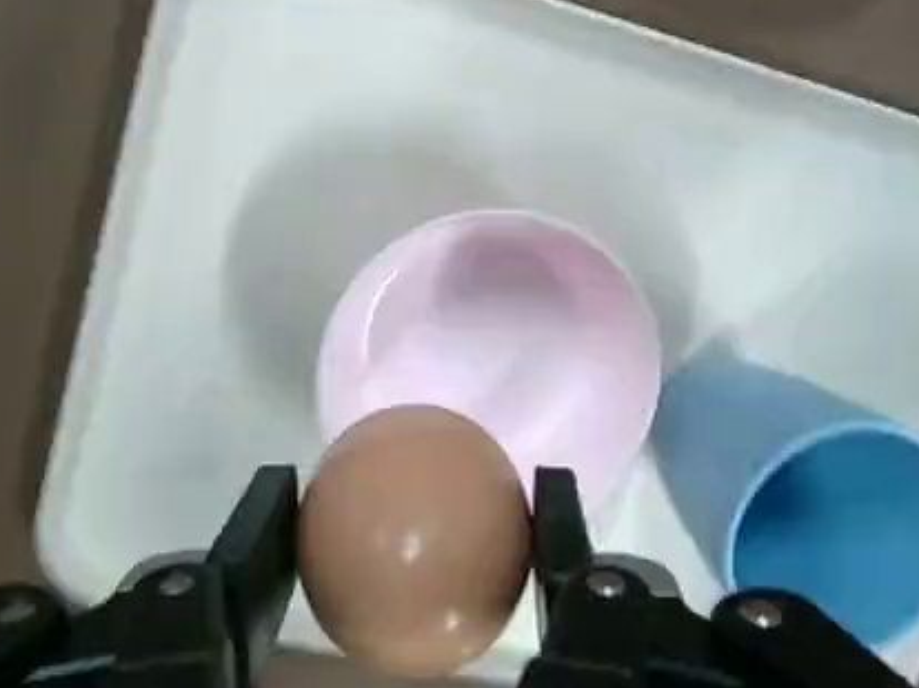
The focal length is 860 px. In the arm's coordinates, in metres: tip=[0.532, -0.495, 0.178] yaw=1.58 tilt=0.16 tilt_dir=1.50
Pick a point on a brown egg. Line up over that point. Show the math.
Brown egg: pixel (413, 540)
Where the gripper would land: (420, 522)
Offset right in the picture ≈ -0.003 m
Offset up in the picture ≈ 0.010 m (as if seen from straight overhead; perspective puts the point's pixel below the landing spot)
Picture right, in the arm's axes = (cos(yaw), sin(yaw)) = (cos(1.58), sin(1.58)) = (-0.009, 1.000)
Picture up, in the arm's axes = (-sin(yaw), cos(yaw)) = (-1.000, -0.009)
Move = offset right · picture right + offset up · picture up = -0.003 · (-0.009, 1.000) + 0.010 · (-1.000, -0.009) = (-0.010, -0.003) m
New position = tip + move = (0.532, -0.495) + (-0.010, -0.003) = (0.522, -0.498) m
Distance to move = √((-0.010)² + (-0.003)²) = 0.010 m
Lined up before the move (within 0.02 m)? 0.010 < 0.02, so yes
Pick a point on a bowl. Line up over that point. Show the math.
Bowl: pixel (493, 331)
Where the gripper would land: (420, 522)
Offset right in the picture ≈ 0.043 m
Offset up in the picture ≈ -0.006 m (as if seen from straight overhead; perspective puts the point's pixel above the landing spot)
Picture right, in the arm's axes = (cos(yaw), sin(yaw)) = (cos(1.58), sin(1.58)) = (-0.009, 1.000)
Picture up, in the arm's axes = (-sin(yaw), cos(yaw)) = (-1.000, -0.009)
Move = offset right · picture right + offset up · picture up = 0.043 · (-0.009, 1.000) + (-0.006) · (-1.000, -0.009) = (0.006, 0.043) m
New position = tip + move = (0.532, -0.495) + (0.006, 0.043) = (0.538, -0.452) m
Distance to move = √(0.006² + 0.043²) = 0.043 m
Lined up before the move (within 0.02 m)? 0.043 ≥ 0.02, so no
